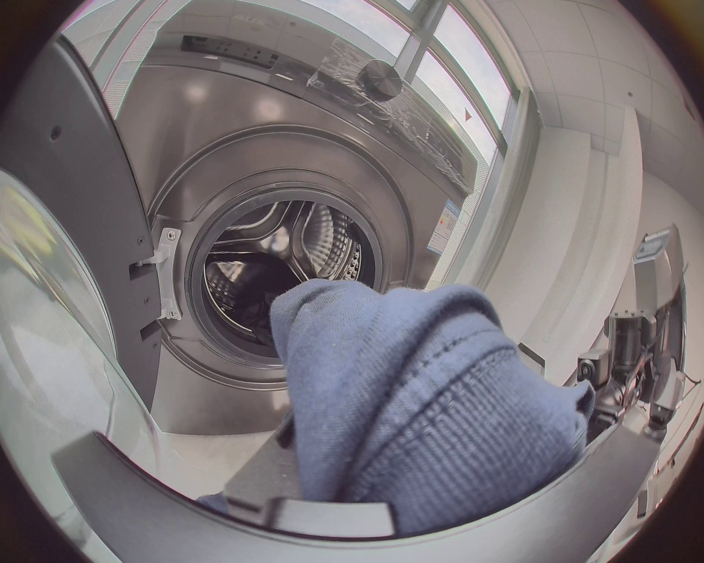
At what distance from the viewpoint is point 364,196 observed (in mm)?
261

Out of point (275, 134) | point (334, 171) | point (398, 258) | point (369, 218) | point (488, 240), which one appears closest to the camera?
point (275, 134)

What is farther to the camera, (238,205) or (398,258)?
(398,258)

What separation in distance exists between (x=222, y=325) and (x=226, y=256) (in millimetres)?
253

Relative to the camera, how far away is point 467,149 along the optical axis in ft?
0.985

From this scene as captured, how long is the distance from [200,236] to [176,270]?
5.6 centimetres

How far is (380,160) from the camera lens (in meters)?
0.237

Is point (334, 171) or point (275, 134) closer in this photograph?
point (275, 134)

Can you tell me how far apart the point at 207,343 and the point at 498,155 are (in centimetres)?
257.7

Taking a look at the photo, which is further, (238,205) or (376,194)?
(376,194)

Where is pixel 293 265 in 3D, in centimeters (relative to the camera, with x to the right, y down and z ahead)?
(-17.4, -4.5, 55.6)

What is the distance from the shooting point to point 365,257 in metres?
0.341

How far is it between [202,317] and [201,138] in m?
0.229

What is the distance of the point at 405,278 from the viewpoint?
0.378 metres

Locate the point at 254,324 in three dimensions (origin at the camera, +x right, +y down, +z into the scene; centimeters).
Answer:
(-20.8, 9.4, 37.6)

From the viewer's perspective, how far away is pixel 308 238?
544mm

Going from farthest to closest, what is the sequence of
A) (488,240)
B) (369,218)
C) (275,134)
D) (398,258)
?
(488,240), (398,258), (369,218), (275,134)

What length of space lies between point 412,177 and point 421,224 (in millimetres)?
88

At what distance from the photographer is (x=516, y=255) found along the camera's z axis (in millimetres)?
1805

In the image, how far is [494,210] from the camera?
1.506 meters

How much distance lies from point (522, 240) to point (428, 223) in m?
2.385

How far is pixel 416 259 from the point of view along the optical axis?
364 mm

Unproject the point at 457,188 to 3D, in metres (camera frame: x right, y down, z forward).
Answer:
(0.207, -0.180, 0.320)
